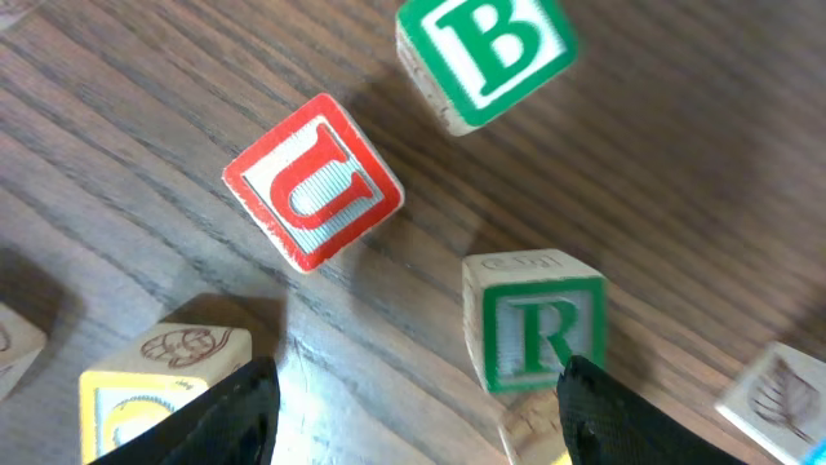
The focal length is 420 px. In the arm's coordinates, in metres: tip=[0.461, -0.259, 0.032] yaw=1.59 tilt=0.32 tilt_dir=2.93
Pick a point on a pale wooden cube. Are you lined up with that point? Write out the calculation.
Pale wooden cube: at (182, 357)
Where the gripper would land: (404, 325)
Error right in the picture: about -0.058 m
Error up in the picture: about -0.002 m
Picture right, in the arm's axes = (cos(yaw), sin(yaw)) = (cos(1.59), sin(1.59)) = (-0.019, 1.000)
Picture up, in the arm's axes = (-sin(yaw), cos(yaw)) = (-1.000, -0.019)
Move = error right * picture right + error up * picture up = -0.058 * (-0.019, 1.000) + (-0.002) * (-1.000, -0.019) = (0.003, -0.058) m
Target = tip + move = (0.461, -0.259) + (0.003, -0.058) = (0.464, -0.317) m
Distance to move = sqrt(0.003^2 + (-0.058)^2) = 0.058 m
Lined up (within 0.02 m)? 0.058 >= 0.02, so no
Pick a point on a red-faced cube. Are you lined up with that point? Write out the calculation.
Red-faced cube: at (311, 180)
Where the gripper would land: (404, 325)
Error right in the picture: about -0.022 m
Error up in the picture: about 0.044 m
Picture right, in the arm's axes = (cos(yaw), sin(yaw)) = (cos(1.59), sin(1.59)) = (-0.019, 1.000)
Picture up, in the arm's axes = (-sin(yaw), cos(yaw)) = (-1.000, -0.019)
Move = error right * picture right + error up * picture up = -0.022 * (-0.019, 1.000) + 0.044 * (-1.000, -0.019) = (-0.044, -0.023) m
Target = tip + move = (0.461, -0.259) + (-0.044, -0.023) = (0.417, -0.282) m
Distance to move = sqrt((-0.044)^2 + (-0.023)^2) = 0.050 m
Lined up (within 0.02 m)? 0.050 >= 0.02, so no
